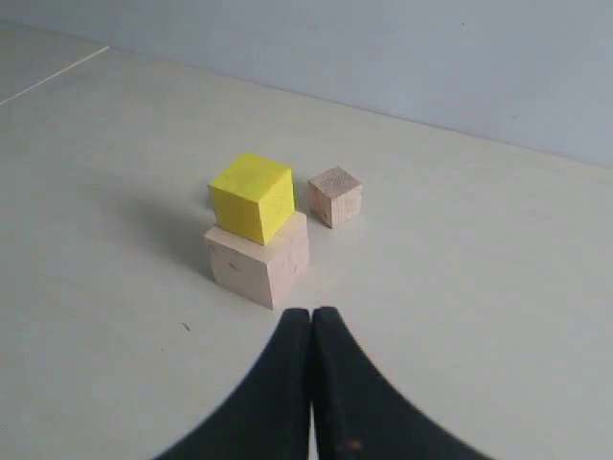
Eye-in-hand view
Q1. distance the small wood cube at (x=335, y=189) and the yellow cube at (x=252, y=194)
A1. Approx. 16.4cm.

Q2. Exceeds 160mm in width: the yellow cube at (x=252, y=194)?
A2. No.

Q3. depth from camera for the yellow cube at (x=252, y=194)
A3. Approx. 44.4cm.

